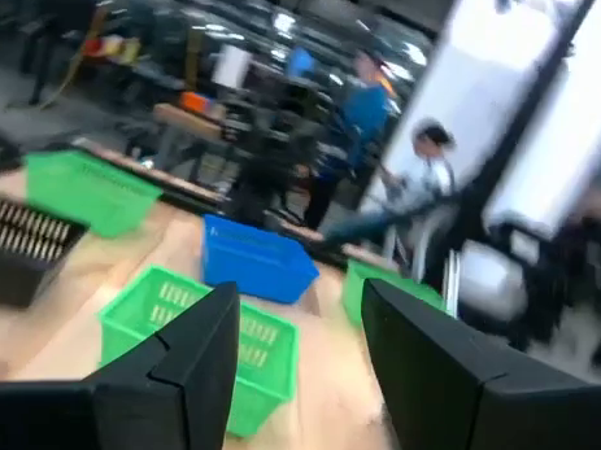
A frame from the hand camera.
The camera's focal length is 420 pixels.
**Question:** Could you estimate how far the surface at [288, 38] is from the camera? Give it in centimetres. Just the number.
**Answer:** 399.6

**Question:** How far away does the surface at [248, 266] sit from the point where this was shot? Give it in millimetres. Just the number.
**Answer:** 527

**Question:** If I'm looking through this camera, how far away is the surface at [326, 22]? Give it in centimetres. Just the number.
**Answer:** 411.5

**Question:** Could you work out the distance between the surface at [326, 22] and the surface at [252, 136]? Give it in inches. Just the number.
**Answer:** 156.8

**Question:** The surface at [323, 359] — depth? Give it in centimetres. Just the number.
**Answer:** 48.0

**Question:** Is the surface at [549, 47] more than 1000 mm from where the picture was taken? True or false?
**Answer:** false

